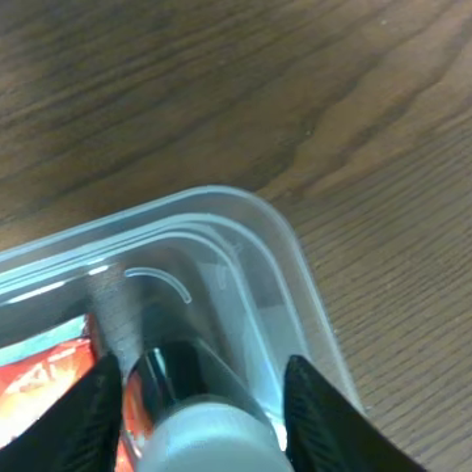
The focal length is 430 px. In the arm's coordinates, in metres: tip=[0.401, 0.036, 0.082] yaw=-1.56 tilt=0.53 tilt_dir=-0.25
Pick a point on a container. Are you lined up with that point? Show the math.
Container: at (202, 244)
Going straight down, the gripper lands at: (172, 331)
Error right in the picture ≈ 0.013 m
Error up in the picture ≈ 0.038 m
Picture right, in the arm's axes = (cos(yaw), sin(yaw)) = (cos(-1.56), sin(-1.56)) = (0.011, -1.000)
Picture up, in the arm's axes = (-sin(yaw), cos(yaw)) = (1.000, 0.011)
Move = error right · picture right + error up · picture up = 0.013 · (0.011, -1.000) + 0.038 · (1.000, 0.011) = (0.038, -0.013) m
Goal = tip + move = (0.401, 0.036) + (0.038, -0.013) = (0.439, 0.023) m
Distance to move = √(0.038² + (-0.013)²) = 0.040 m
Lined up (within 0.02 m)? 0.040 ≥ 0.02, so no
